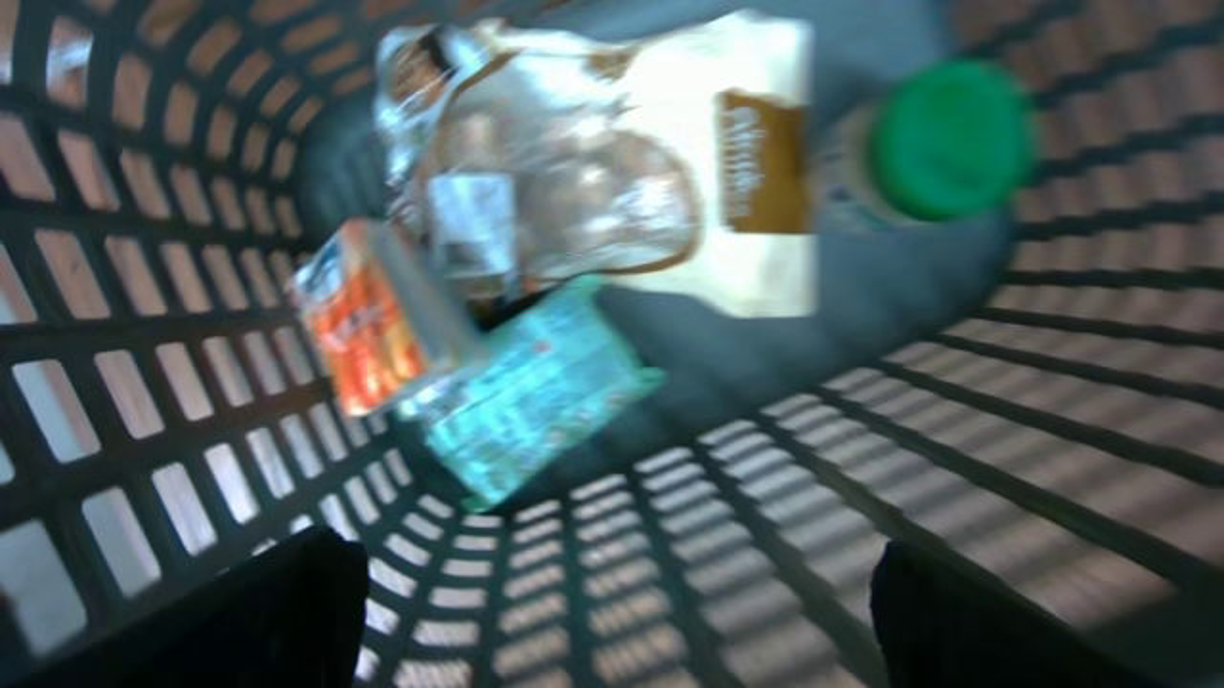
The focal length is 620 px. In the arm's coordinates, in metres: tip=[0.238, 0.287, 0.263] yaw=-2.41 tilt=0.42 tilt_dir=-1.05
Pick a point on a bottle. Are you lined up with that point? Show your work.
Bottle: pixel (928, 142)
Going straight down, the gripper lands at: (571, 390)
Offset right in the picture ≈ 0.151 m
Offset up in the picture ≈ 0.116 m
Picture right, in the arm's axes = (cos(yaw), sin(yaw)) = (cos(-2.41), sin(-2.41)) = (-0.744, -0.668)
Picture up, in the arm's axes = (-sin(yaw), cos(yaw)) = (0.668, -0.744)
Move = offset right × picture right + offset up × picture up = 0.151 × (-0.744, -0.668) + 0.116 × (0.668, -0.744) = (-0.035, -0.187) m
Goal = tip + move = (0.238, 0.287) + (-0.035, -0.187) = (0.203, 0.100) m
Distance to move = √((-0.035)² + (-0.187)²) = 0.190 m
Lined up (within 0.02 m)? 0.190 ≥ 0.02, so no
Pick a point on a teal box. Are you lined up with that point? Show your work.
Teal box: pixel (538, 390)
Going straight down, the gripper lands at: (571, 390)
Offset right in the picture ≈ -0.017 m
Offset up in the picture ≈ 0.000 m
Picture right, in the arm's axes = (cos(yaw), sin(yaw)) = (cos(-2.41), sin(-2.41)) = (-0.744, -0.668)
Picture up, in the arm's axes = (-sin(yaw), cos(yaw)) = (0.668, -0.744)
Move = offset right × picture right + offset up × picture up = -0.017 × (-0.744, -0.668) + 0.000 × (0.668, -0.744) = (0.013, 0.011) m
Goal = tip + move = (0.238, 0.287) + (0.013, 0.011) = (0.251, 0.298) m
Distance to move = √(0.013² + 0.011²) = 0.017 m
Lined up (within 0.02 m)? 0.017 < 0.02, so yes
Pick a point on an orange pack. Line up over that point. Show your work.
Orange pack: pixel (366, 327)
Going straight down, the gripper lands at: (571, 390)
Offset right in the picture ≈ -0.089 m
Offset up in the picture ≈ 0.033 m
Picture right, in the arm's axes = (cos(yaw), sin(yaw)) = (cos(-2.41), sin(-2.41)) = (-0.744, -0.668)
Picture up, in the arm's axes = (-sin(yaw), cos(yaw)) = (0.668, -0.744)
Move = offset right × picture right + offset up × picture up = -0.089 × (-0.744, -0.668) + 0.033 × (0.668, -0.744) = (0.088, 0.035) m
Goal = tip + move = (0.238, 0.287) + (0.088, 0.035) = (0.326, 0.322) m
Distance to move = √(0.088² + 0.035²) = 0.095 m
Lined up already (within 0.02 m)? 0.095 ≥ 0.02, so no
